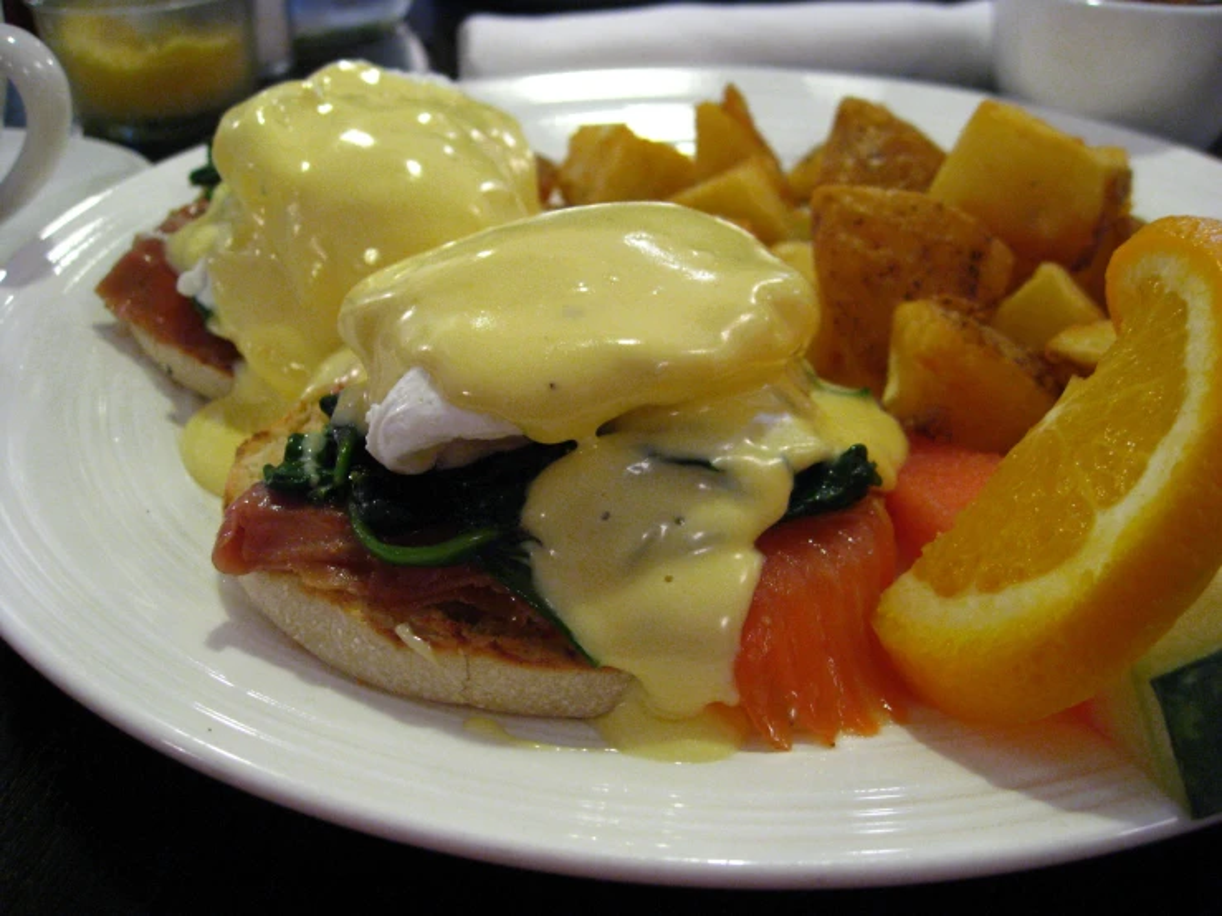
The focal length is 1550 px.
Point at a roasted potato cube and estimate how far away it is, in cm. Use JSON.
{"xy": [892, 270], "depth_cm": 28.9}
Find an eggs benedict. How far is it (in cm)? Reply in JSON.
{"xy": [551, 467], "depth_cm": 23.6}
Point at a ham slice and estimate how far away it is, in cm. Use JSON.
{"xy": [381, 582], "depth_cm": 23.6}
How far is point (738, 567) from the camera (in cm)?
22.8
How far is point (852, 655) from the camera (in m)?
0.237
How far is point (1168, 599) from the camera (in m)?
0.202
